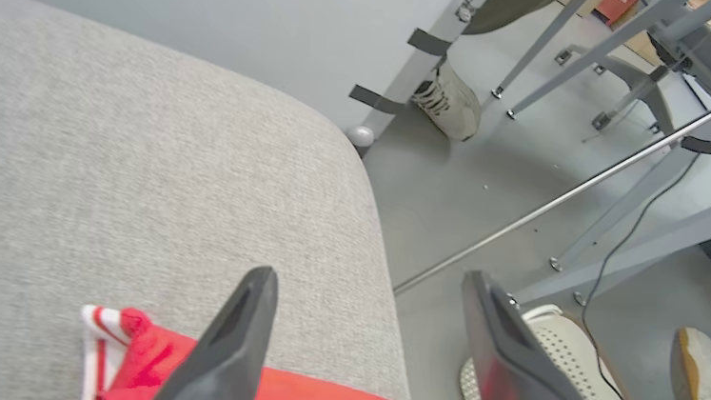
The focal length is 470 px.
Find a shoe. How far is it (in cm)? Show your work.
Pixel: (443, 98)
Opposite edges: (433, 121), (469, 88)
Size in the image = √((469 − 433)² + (121 − 88)²) = 49 px
Physical size ≈ 12.5 cm
Distance from the camera = focal length × physical size ÷ size in the image = 470 × 12.5 ÷ 49 = 119.9 cm
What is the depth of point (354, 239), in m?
0.341
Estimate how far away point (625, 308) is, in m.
1.188
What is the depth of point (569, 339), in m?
0.780
